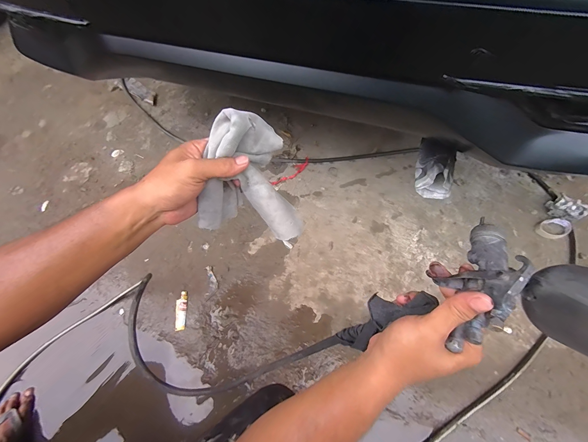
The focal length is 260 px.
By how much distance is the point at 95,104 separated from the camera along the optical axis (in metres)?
1.343

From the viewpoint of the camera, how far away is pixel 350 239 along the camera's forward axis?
87.1cm

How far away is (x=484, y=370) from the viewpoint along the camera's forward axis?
672mm

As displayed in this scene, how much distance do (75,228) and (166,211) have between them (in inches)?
3.58

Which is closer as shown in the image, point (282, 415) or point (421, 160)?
point (282, 415)

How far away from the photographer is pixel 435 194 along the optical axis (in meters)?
0.604

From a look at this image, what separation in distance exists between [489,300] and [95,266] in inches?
15.99

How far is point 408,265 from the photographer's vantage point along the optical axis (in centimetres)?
80.4

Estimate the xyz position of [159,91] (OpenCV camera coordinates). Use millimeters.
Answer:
(-678, -648, 1309)

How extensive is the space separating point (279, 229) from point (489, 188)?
0.951m

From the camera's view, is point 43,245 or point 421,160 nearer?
point 43,245

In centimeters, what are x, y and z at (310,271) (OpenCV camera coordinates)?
(5.2, 15.9, 82.0)

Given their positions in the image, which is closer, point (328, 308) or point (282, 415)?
point (282, 415)

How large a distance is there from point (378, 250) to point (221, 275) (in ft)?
1.672

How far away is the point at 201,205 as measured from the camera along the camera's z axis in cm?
33.4

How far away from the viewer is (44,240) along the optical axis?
27.7 centimetres

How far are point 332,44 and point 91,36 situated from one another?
59.1cm

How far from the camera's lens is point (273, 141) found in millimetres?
331

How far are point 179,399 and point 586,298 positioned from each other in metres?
0.800

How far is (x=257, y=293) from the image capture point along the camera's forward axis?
0.802 meters

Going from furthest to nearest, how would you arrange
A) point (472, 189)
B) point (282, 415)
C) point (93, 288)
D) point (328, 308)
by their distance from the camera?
point (472, 189)
point (93, 288)
point (328, 308)
point (282, 415)

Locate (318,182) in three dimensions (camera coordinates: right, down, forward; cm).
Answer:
(9.2, -14.7, 99.4)

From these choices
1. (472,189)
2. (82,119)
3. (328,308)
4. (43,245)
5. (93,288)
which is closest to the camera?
(43,245)
